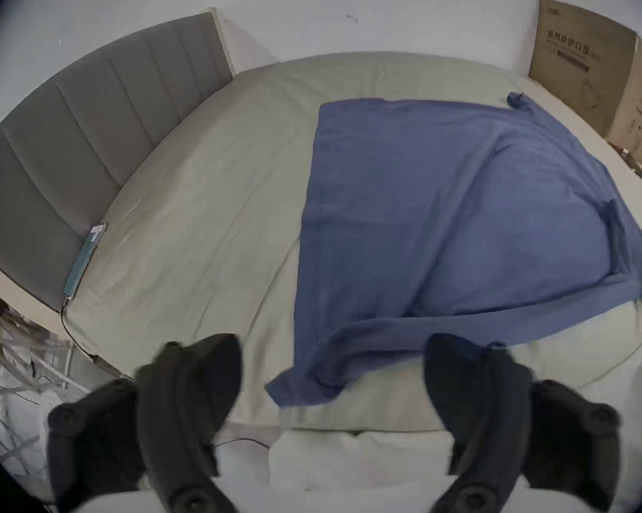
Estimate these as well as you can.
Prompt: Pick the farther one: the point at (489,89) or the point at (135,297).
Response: the point at (489,89)

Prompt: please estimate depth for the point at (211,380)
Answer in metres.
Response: 0.075 meters

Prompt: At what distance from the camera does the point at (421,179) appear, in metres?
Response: 0.251 meters

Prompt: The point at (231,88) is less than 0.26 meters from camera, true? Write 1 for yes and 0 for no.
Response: 0

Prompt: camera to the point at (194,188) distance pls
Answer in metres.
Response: 0.315 meters

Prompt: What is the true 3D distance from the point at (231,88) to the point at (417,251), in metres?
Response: 0.837 meters

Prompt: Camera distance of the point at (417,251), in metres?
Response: 0.203 meters

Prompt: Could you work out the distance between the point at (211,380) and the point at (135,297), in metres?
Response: 0.245 meters

